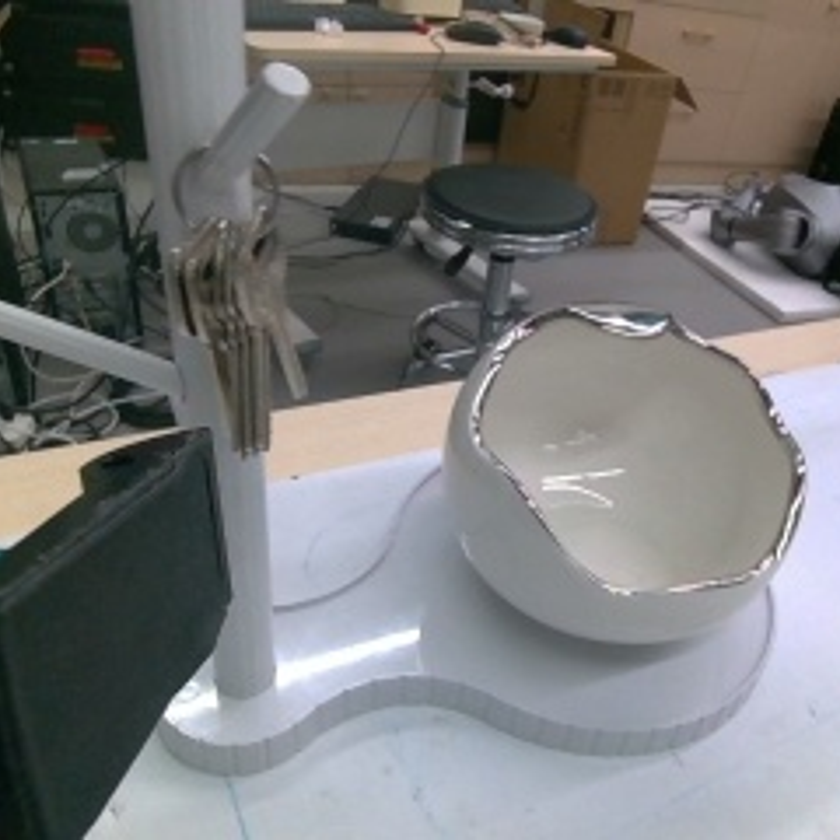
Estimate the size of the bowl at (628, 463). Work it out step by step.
True size ≈ 12.5 cm
Edges: (470, 379), (767, 577)
Size in the image = √((767 − 470)² + (577 − 379)²) = 357 px
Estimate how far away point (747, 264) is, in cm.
241.2
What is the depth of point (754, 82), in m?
2.969
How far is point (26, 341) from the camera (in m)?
0.161
